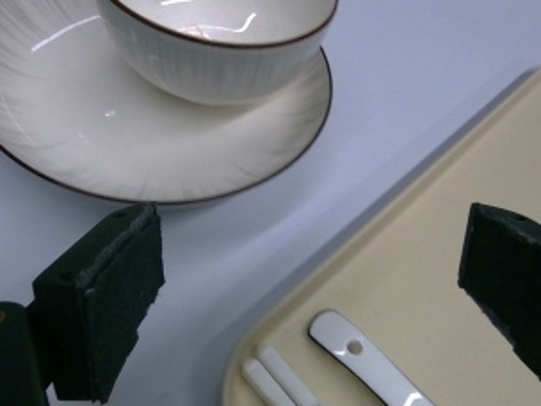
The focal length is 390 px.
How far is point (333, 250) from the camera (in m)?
0.200
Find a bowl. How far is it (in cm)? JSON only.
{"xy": [218, 43], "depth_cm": 14.3}
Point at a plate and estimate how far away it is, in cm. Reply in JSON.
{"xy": [111, 138], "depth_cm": 19.8}
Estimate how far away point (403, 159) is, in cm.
24.4
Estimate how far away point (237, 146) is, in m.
0.209
